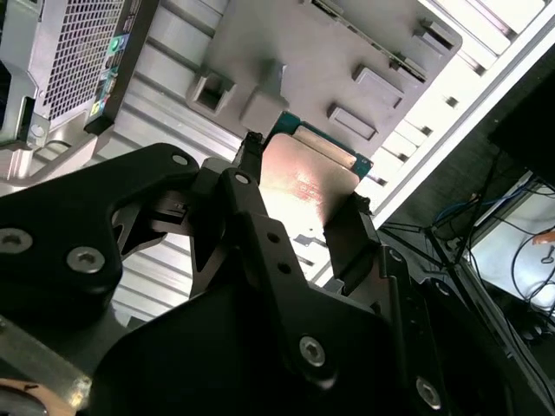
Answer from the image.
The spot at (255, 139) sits 0.142 meters from the camera.
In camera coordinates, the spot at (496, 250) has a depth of 1.372 meters.
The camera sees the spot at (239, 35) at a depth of 0.343 meters.
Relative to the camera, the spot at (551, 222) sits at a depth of 1.292 meters.
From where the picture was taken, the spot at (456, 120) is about 0.388 meters away.
